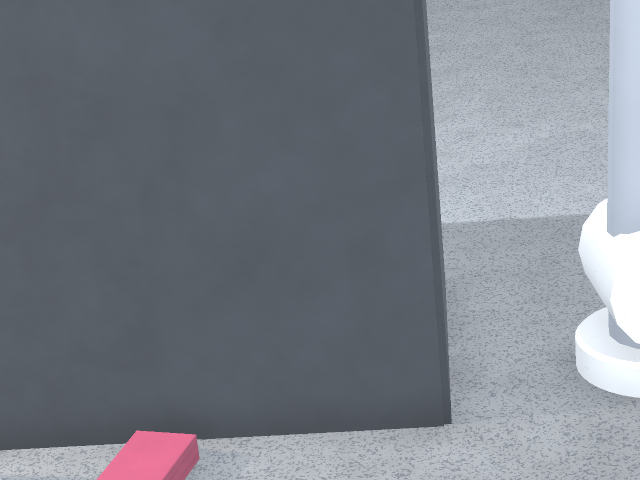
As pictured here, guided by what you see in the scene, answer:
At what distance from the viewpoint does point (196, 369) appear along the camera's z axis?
1.28m

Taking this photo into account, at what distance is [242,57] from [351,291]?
0.694ft

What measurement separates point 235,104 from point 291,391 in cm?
25.2

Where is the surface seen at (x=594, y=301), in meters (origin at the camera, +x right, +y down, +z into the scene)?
(0.267, 0.060, 1.487)

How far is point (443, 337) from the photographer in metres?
1.26

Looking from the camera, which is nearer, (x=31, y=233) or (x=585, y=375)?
(x=31, y=233)

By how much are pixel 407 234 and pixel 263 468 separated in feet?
0.73

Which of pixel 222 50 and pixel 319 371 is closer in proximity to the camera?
pixel 222 50

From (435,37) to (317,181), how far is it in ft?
4.43

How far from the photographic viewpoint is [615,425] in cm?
125.6

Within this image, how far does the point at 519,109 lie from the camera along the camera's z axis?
6.883 feet

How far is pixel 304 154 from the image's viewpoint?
1201mm

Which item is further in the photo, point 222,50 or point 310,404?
point 310,404

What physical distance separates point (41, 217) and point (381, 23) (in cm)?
31.7

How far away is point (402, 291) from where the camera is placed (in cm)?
123.9

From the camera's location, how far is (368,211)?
121.5cm

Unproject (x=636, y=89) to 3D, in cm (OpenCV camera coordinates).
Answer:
(25.3, -12.0, 122.5)

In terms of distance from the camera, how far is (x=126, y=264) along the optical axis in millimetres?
1245

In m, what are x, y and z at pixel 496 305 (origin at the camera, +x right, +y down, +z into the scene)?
(0.173, 0.064, 1.500)

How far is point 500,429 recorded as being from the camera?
49.92 inches

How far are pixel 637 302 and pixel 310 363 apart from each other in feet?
0.90
